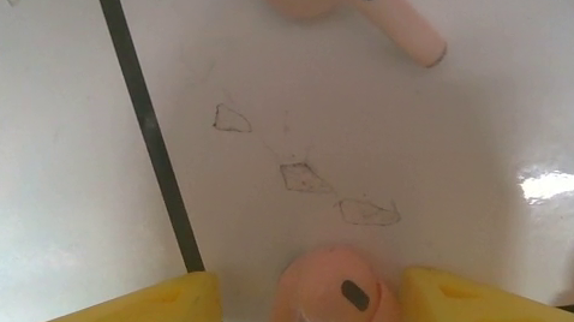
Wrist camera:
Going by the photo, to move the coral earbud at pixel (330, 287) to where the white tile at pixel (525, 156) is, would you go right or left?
right

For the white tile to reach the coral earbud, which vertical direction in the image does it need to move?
down

